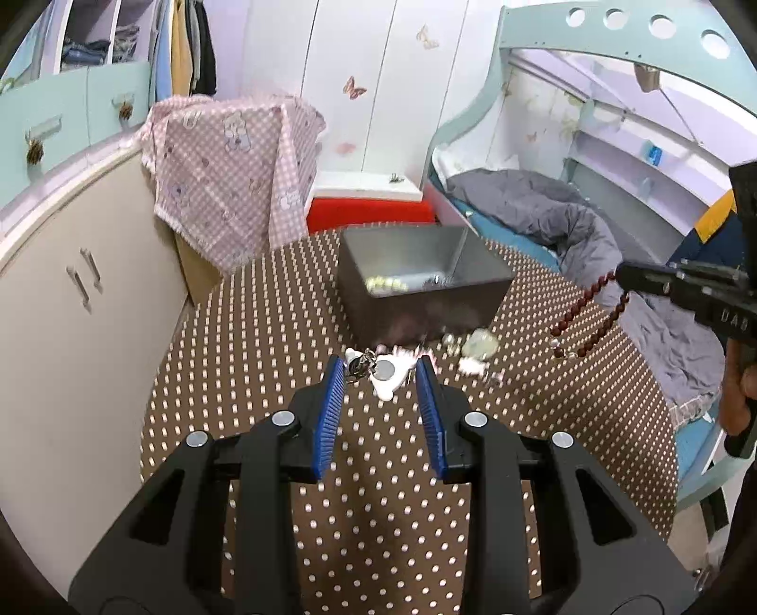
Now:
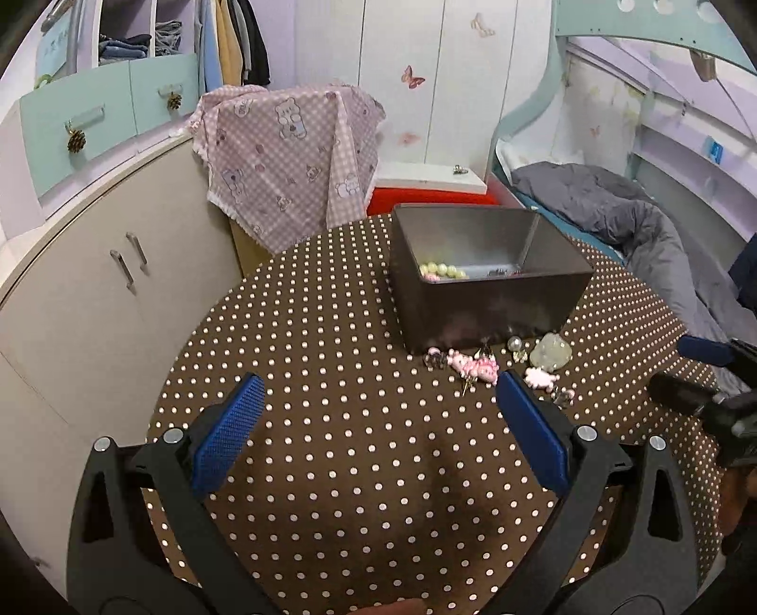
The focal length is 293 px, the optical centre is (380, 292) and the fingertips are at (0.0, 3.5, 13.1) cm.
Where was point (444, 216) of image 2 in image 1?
[385, 237]
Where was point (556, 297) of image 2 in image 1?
[482, 301]
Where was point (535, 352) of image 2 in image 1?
[466, 345]
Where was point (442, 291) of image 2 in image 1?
[386, 302]
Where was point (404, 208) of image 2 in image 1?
[350, 232]
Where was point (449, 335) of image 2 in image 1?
[393, 335]
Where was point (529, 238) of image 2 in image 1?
[457, 252]
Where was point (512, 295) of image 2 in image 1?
[444, 301]
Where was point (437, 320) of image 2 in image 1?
[383, 325]
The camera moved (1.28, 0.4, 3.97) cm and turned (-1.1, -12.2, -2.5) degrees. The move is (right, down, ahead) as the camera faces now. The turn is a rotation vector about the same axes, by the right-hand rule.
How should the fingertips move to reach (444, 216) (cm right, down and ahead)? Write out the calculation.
In image 1: (385, 237)
Lens distortion: too large to triangulate
Estimated depth ≈ 23.2 cm
Right of the camera ≈ 5.3 cm
Down from the camera ≈ -6.3 cm
Offset = (right, down, depth) − fingertips = (5.3, -6.3, 23.2) − (0.0, 3.5, 13.1) = (5.3, -9.8, 10.1) cm
Between the fingers? no
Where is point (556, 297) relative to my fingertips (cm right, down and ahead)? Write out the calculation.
In image 1: (482, 301)
Lens distortion: too large to triangulate
Estimated depth ≈ 18.1 cm
Right of the camera ≈ 12.5 cm
Down from the camera ≈ 0.4 cm
Offset = (right, down, depth) − fingertips = (12.5, 0.4, 18.1) − (0.0, 3.5, 13.1) = (12.5, -3.1, 5.0) cm
Between the fingers? no
